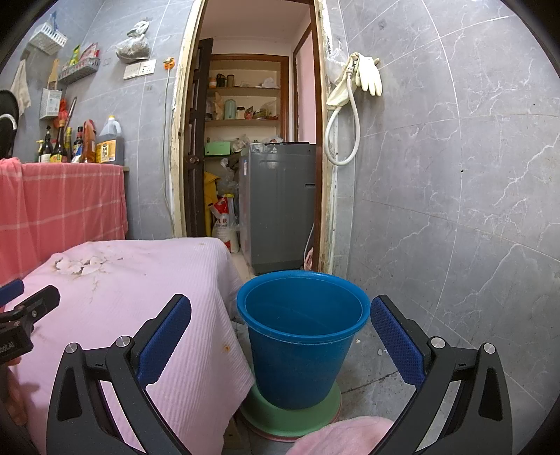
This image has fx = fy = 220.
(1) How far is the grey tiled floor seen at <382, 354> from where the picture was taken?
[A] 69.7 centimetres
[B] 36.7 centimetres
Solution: A
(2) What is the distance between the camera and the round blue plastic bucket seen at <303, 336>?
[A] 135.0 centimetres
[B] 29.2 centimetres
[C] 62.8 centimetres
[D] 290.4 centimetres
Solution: B
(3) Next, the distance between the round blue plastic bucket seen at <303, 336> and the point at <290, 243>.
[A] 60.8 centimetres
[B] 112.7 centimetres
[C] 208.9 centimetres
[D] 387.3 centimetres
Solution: B
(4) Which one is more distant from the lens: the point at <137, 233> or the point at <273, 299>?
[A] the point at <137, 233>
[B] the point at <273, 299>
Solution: A
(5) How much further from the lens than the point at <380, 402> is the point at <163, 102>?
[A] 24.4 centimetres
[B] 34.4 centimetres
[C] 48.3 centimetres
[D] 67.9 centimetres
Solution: A
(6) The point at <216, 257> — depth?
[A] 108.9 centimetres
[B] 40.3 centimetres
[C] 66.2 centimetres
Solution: B
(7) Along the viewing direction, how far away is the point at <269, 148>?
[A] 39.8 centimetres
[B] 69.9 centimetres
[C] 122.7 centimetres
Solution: C
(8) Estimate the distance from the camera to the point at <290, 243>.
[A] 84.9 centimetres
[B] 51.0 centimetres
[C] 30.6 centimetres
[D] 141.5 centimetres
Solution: D
